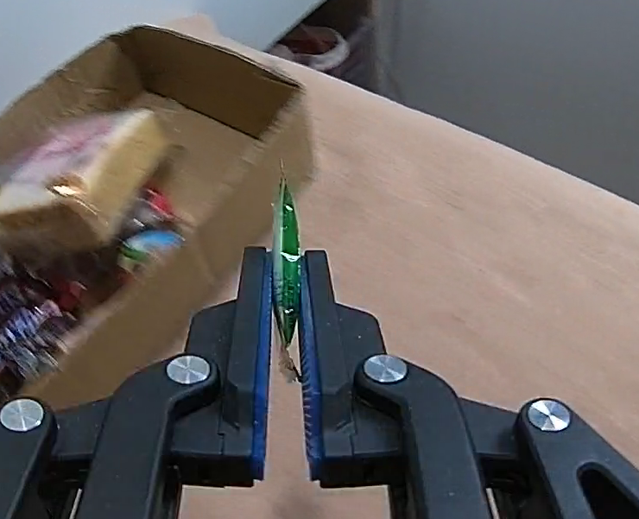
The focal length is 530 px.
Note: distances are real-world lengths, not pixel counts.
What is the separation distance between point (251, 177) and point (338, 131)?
10.1cm

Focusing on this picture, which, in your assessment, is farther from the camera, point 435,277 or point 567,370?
point 435,277

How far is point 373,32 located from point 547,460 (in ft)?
2.805

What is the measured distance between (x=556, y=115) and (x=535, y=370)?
62.2 centimetres

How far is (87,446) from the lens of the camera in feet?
0.226

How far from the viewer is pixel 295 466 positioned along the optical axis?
0.759ft

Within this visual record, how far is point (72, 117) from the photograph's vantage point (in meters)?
0.330

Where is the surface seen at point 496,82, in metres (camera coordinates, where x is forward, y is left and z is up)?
(0.764, -0.280, 0.263)

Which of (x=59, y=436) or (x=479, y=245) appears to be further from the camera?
(x=479, y=245)

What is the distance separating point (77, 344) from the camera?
20.0cm

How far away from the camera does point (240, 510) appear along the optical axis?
0.221m

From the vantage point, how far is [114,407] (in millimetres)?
72

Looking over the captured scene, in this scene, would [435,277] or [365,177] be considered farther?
[365,177]

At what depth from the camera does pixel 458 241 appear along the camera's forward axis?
28.3 centimetres

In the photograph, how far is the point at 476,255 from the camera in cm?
27.7

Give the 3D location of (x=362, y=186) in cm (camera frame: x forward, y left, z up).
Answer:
(30.8, -2.5, 4.2)

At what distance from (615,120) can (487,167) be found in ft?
1.695

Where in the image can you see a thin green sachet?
[288, 250]
